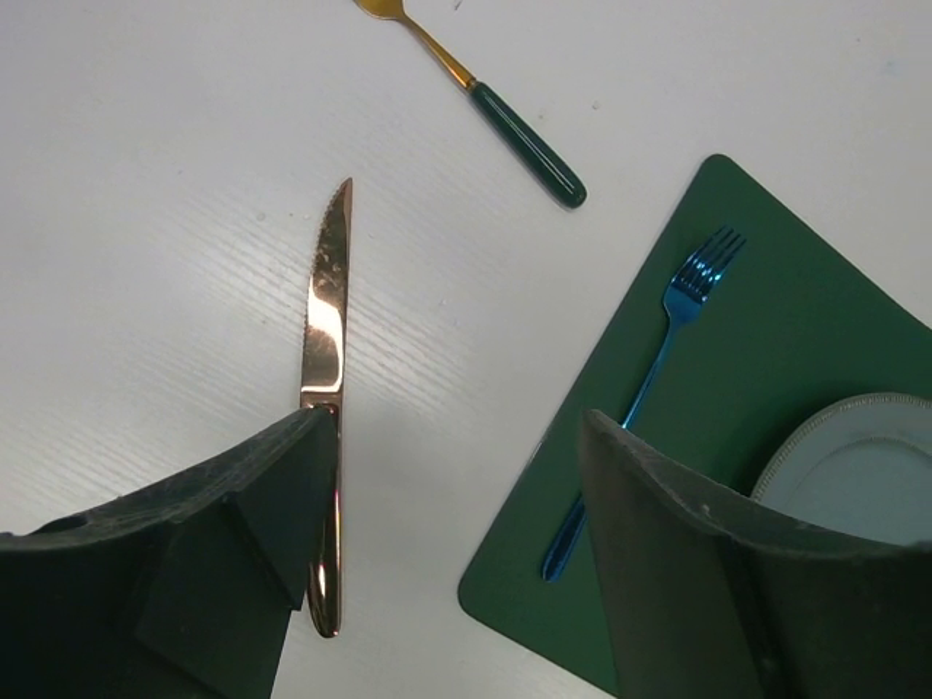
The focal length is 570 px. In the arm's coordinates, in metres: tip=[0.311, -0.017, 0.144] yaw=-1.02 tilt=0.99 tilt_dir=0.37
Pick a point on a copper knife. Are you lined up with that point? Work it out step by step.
Copper knife: at (325, 321)
Spot straight below the gripper: (390, 405)
Gap right in the picture ≈ -0.033 m
Gap up in the picture ≈ 0.040 m
Picture right, in the arm's axes = (cos(yaw), sin(yaw)) = (cos(-1.02), sin(-1.02)) = (0.523, -0.852)
Picture up, in the arm's axes = (-sin(yaw), cos(yaw)) = (0.852, 0.523)
Move = gap right × picture right + gap up × picture up = -0.033 × (0.523, -0.852) + 0.040 × (0.852, 0.523) = (0.017, 0.049) m
Target = tip + move = (0.311, -0.017) + (0.017, 0.049) = (0.328, 0.032) m
Length of the move = √(0.017² + 0.049²) = 0.052 m
Lined up (within 0.02 m)? 0.052 ≥ 0.02, so no
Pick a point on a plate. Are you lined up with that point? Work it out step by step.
Plate: at (852, 472)
Spot straight below the gripper: (390, 405)
Gap right in the picture ≈ 0.277 m
Gap up in the picture ≈ -0.039 m
Picture right, in the arm's axes = (cos(yaw), sin(yaw)) = (cos(-1.02), sin(-1.02)) = (0.523, -0.852)
Picture up, in the arm's axes = (-sin(yaw), cos(yaw)) = (0.852, 0.523)
Move = gap right × picture right + gap up × picture up = 0.277 × (0.523, -0.852) + (-0.039) × (0.852, 0.523) = (0.112, -0.256) m
Target = tip + move = (0.311, -0.017) + (0.112, -0.256) = (0.423, -0.273) m
Length of the move = √(0.112² + (-0.256)²) = 0.279 m
Lined up (within 0.02 m)? 0.279 ≥ 0.02, so no
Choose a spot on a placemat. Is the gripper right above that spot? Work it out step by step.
Placemat: at (797, 334)
Spot straight below the gripper: (390, 405)
Gap right in the picture ≈ 0.246 m
Gap up in the picture ≈ 0.045 m
Picture right, in the arm's axes = (cos(yaw), sin(yaw)) = (cos(-1.02), sin(-1.02)) = (0.523, -0.852)
Picture up, in the arm's axes = (-sin(yaw), cos(yaw)) = (0.852, 0.523)
Move = gap right × picture right + gap up × picture up = 0.246 × (0.523, -0.852) + 0.045 × (0.852, 0.523) = (0.167, -0.186) m
Target = tip + move = (0.311, -0.017) + (0.167, -0.186) = (0.478, -0.203) m
Length of the move = √(0.167² + (-0.186)²) = 0.250 m
Lined up (within 0.02 m)? 0.250 ≥ 0.02, so no
